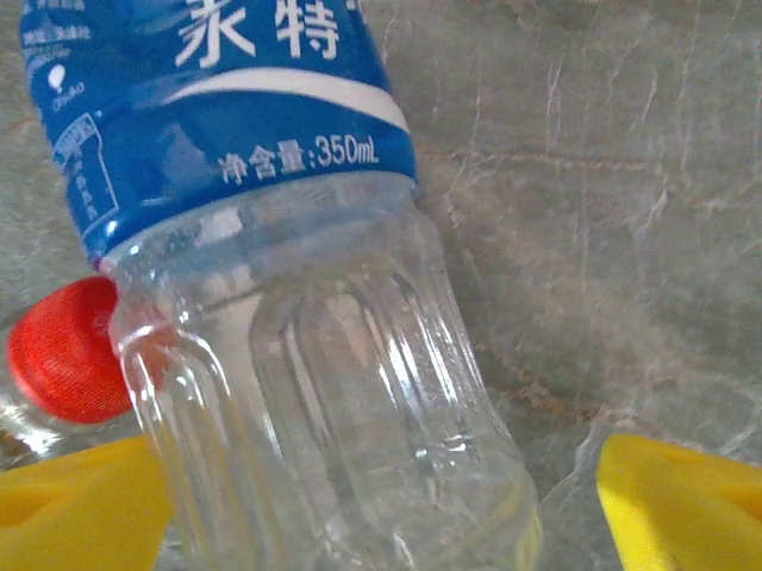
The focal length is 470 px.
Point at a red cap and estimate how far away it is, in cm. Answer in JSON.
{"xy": [60, 351], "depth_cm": 9.1}
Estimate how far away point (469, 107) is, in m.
0.12
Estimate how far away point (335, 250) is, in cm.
8.0
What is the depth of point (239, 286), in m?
0.07
